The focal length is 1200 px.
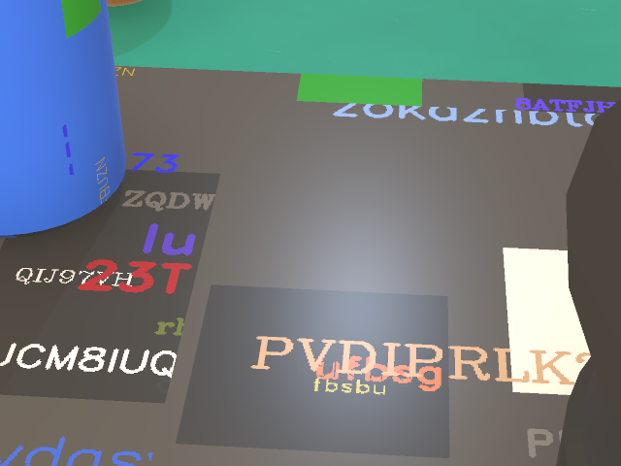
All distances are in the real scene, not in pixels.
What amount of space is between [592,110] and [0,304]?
24.5 centimetres

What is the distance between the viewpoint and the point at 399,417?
35.3 cm

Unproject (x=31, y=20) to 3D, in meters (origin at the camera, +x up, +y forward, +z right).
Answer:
(0.065, 0.368, -0.085)

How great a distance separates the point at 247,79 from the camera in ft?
1.653

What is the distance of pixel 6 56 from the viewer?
372mm

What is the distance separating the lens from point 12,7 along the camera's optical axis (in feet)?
1.191

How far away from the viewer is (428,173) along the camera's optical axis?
450 mm

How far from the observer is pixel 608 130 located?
0.245m

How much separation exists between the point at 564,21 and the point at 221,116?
171 millimetres

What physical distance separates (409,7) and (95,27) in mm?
203

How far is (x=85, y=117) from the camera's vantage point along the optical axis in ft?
1.318

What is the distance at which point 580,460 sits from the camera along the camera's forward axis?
295 mm

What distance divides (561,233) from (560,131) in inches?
2.59

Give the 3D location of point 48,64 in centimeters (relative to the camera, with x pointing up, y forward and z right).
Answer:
(5.3, 38.0, -8.3)

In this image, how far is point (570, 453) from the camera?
0.300 meters

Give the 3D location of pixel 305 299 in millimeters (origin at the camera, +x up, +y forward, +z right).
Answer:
(-22, 394, -2)
